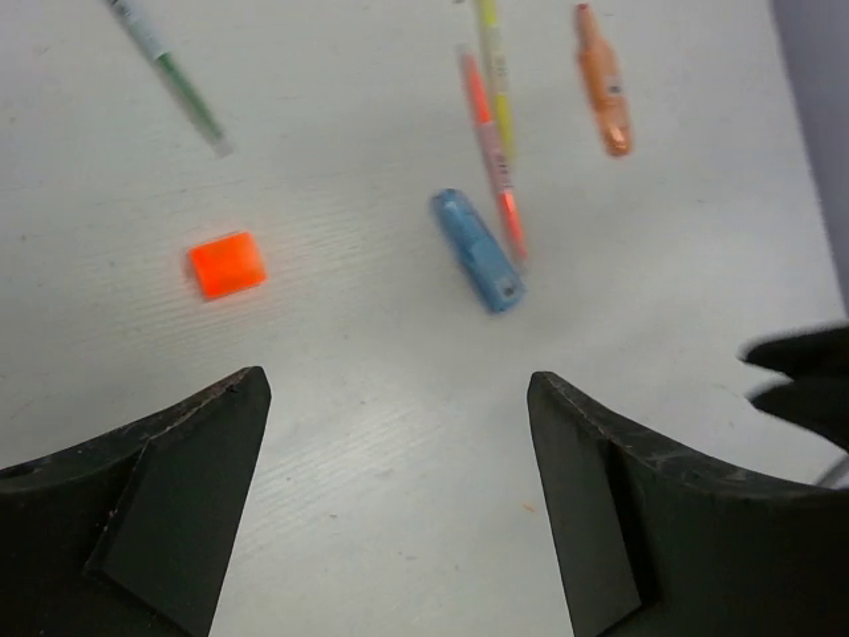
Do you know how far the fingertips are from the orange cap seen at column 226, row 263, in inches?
6 inches
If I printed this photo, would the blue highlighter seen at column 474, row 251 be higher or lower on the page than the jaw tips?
higher
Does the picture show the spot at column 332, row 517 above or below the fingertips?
below
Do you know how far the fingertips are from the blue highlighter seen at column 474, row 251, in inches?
8 inches
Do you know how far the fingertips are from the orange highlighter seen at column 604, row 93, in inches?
14 inches
